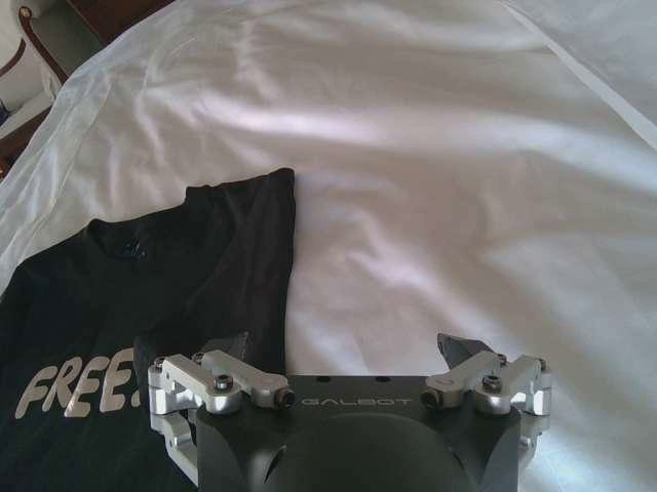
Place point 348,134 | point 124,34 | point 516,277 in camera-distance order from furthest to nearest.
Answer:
point 124,34 > point 348,134 > point 516,277

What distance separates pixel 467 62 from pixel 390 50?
0.108m

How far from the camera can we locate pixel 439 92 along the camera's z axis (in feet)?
1.185

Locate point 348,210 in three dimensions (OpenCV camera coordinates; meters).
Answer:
(0.021, -0.033, 0.344)

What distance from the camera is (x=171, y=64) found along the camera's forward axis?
809mm

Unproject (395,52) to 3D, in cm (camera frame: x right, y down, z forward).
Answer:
(8.0, -22.1, 44.6)

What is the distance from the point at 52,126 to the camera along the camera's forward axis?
110.2 centimetres

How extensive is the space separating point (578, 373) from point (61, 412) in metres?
0.408

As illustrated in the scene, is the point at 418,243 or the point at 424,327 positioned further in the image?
the point at 418,243

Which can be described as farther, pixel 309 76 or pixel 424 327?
pixel 309 76

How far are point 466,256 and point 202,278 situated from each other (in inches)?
9.61

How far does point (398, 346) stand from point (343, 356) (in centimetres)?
3.8

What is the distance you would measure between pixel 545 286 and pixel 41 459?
16.21 inches

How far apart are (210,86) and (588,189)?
1.808 feet

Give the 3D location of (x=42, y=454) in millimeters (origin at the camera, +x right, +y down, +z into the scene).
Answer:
(-240, 175, 340)

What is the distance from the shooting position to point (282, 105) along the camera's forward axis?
0.478m

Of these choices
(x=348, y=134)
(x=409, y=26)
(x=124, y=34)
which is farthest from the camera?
(x=124, y=34)

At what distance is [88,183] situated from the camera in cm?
66.1

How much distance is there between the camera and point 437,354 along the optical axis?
0.228m

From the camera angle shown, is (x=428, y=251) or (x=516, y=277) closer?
(x=516, y=277)

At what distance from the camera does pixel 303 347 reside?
27.8 centimetres

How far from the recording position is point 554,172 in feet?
0.857

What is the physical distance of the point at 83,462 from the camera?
31.6 centimetres
